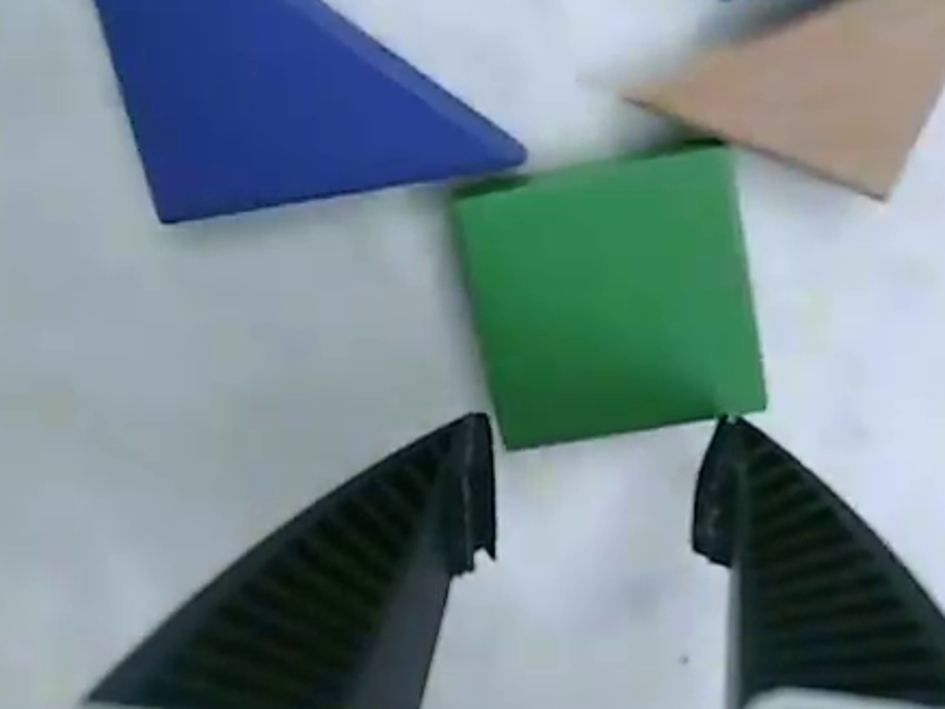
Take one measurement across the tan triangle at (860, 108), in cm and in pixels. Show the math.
True span ~ 2.3 cm
Edges: (818, 5), (893, 187)
Span in pixels = sqrt((893 - 818)**2 + (187 - 5)**2) = 197 px
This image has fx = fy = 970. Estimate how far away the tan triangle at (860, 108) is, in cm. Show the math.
Distance = focal length * true span / span in pixels = 970 * 2.3 / 197 = 11.3 cm
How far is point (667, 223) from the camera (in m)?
0.119
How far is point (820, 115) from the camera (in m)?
0.113
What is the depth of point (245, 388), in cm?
13.9
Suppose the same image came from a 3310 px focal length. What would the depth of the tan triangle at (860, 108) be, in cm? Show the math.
Distance = focal length * true span / span in pixels = 3310 * 2.3 / 197 = 38.6 cm
